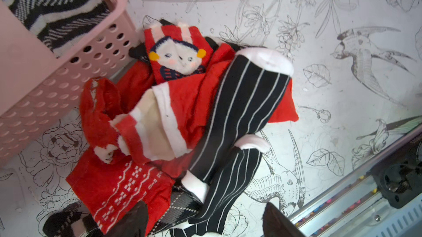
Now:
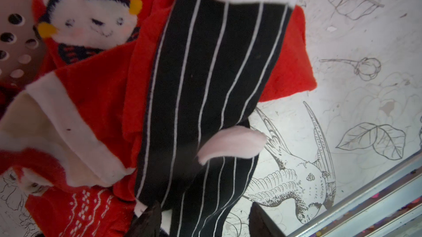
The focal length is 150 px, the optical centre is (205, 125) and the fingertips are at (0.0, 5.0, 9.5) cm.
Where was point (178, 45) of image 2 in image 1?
[233, 82]
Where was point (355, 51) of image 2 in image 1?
[317, 104]
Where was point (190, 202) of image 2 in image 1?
[222, 178]
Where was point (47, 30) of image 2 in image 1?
[155, 56]
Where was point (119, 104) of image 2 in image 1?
[191, 108]
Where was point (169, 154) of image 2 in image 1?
[219, 141]
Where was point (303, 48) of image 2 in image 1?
[291, 96]
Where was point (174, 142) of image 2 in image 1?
[223, 135]
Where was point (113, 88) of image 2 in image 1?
[190, 97]
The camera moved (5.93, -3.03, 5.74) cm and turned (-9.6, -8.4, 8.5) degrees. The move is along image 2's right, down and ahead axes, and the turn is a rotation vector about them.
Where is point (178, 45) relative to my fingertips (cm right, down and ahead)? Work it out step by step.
Match in image 1: (233, 82)
Lens distortion: small
Corrected for the turn = (233, 82) rotated by (9.6, 8.4, -8.5) degrees = (250, 45)
Shift in x = 250 − 178 = 72 px
Pixels from centre = 250 − 205 = 45 px
Depth = (focal length × move right − pixels from centre × move ahead) ÷ shift = (150 × 5.93 − 45 × 5.74) ÷ 72 = (889.5 − 258.3) ÷ 72 = 631.2 ÷ 72 = 8.8 cm
Right of the camera ≈ -1.6 cm
Down from the camera ≈ -4.4 cm
From the fingertips = (right, down, depth) − fingertips = (-1.6, -4.4, 8.8) − (0.0, 5.0, 9.5) = (-1.6, -9.4, -0.7) cm
Would closing now pinch that exact spot? no
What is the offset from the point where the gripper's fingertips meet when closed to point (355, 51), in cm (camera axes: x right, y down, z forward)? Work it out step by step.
Match in image 1: (317, 104)
Lens distortion: small
Corrected for the turn = (317, 104) rotated by (9.6, 8.4, -8.5) degrees = (356, 51)
Shift in x = 356 − 355 = 1 px, too small to triangulate
Depth ≈ 13.7 cm
Right of the camera ≈ 13.8 cm
Down from the camera ≈ -6.4 cm
From the fingertips = (right, down, depth) − fingertips = (13.8, -6.4, 13.7) − (0.0, 5.0, 9.5) = (13.8, -11.4, 4.2) cm
Would closing now pinch that exact spot? no
